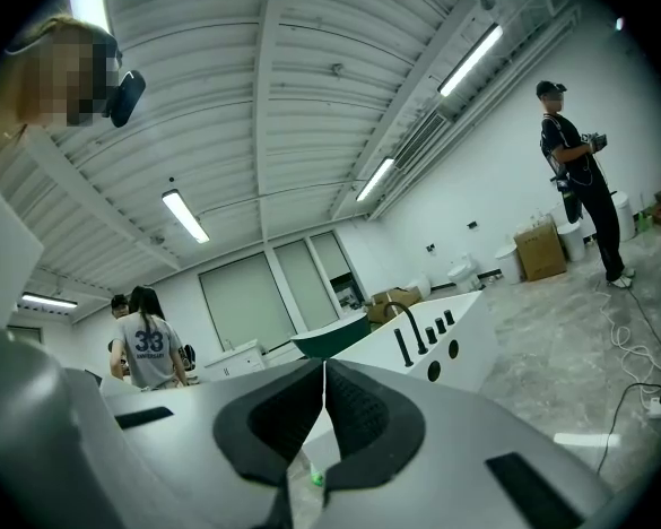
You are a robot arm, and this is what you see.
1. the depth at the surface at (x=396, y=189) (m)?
About 3.65m.
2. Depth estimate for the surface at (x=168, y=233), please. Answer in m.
About 2.09m.
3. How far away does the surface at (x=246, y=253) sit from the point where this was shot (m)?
About 3.65m.
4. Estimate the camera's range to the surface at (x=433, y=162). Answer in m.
About 2.98m.
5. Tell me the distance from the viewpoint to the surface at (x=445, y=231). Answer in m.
About 3.35m.
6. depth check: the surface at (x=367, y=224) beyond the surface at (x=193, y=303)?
Yes.
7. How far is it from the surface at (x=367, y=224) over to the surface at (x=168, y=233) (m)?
About 4.69m.
